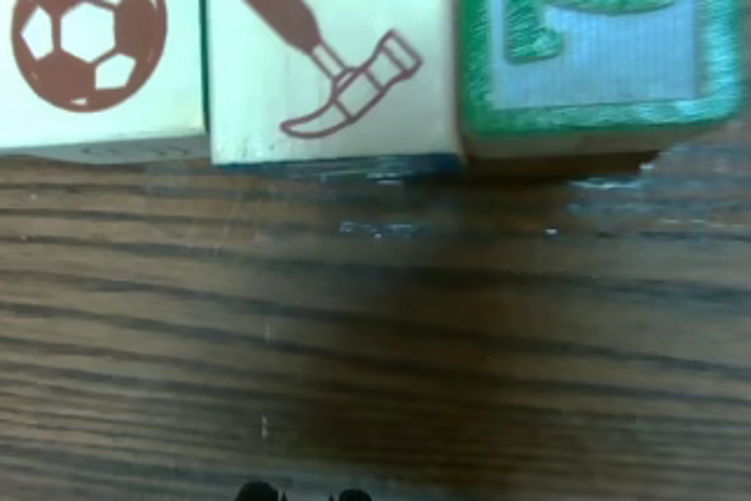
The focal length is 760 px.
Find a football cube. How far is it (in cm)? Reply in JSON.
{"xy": [90, 22], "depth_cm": 9.6}
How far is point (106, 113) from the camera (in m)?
0.095
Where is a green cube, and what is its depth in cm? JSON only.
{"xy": [600, 1], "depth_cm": 8.4}
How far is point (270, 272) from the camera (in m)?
0.123
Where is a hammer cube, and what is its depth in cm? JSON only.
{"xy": [321, 29], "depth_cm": 9.0}
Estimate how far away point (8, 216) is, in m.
0.132
